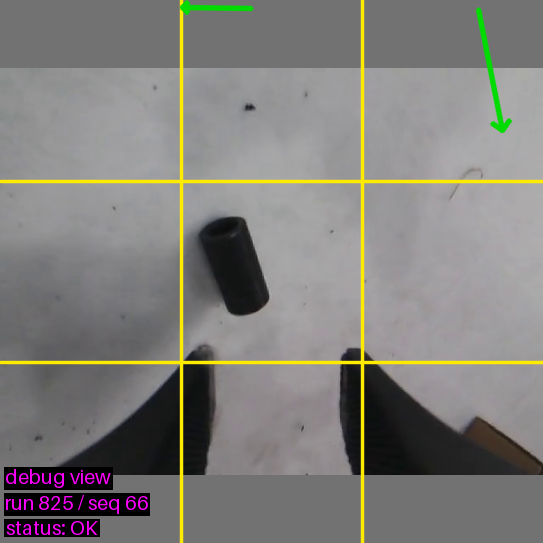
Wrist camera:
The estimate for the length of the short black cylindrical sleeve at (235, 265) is 37 millimetres.
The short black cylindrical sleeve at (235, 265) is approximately 17 millimetres in width.
